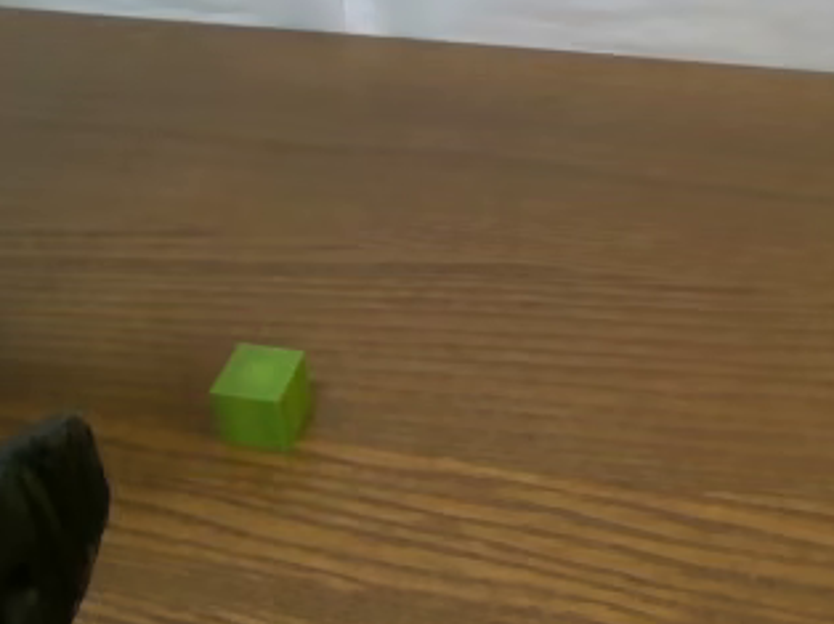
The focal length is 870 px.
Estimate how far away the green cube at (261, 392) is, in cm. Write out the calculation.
Actual span: about 3.7 cm
Edges: (257, 448), (266, 345)
Span in pixels = sqrt((266 - 257)^2 + (448 - 345)^2) = 103 px
Depth = focal length * actual span / span in pixels = 870 * 3.7 / 103 = 31.3 cm
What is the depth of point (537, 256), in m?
0.422
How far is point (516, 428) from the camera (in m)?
0.329
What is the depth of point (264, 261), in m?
0.417
